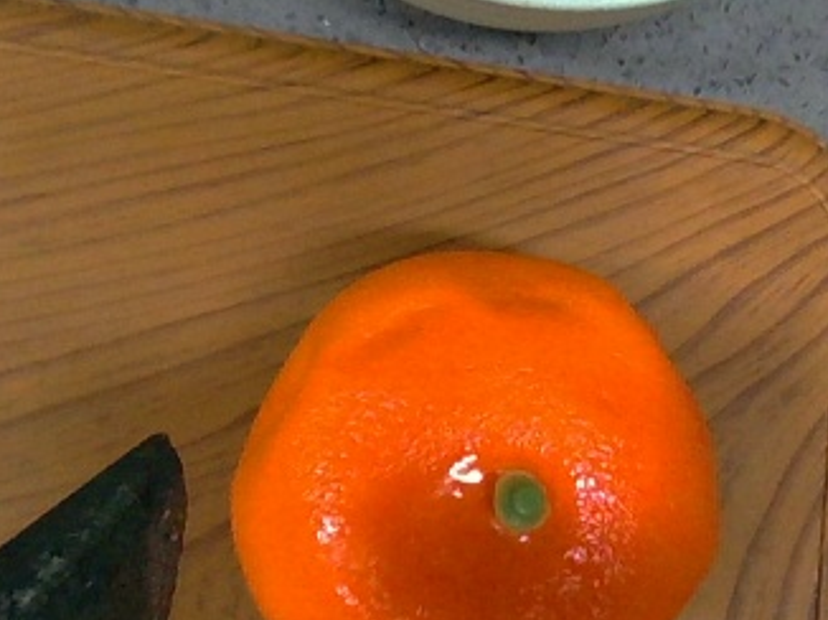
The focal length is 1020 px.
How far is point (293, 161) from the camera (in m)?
0.196
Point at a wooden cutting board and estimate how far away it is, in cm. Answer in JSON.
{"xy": [11, 235], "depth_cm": 18.6}
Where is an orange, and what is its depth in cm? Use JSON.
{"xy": [473, 494], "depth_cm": 13.6}
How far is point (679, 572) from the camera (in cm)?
14.1
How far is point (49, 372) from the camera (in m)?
0.184
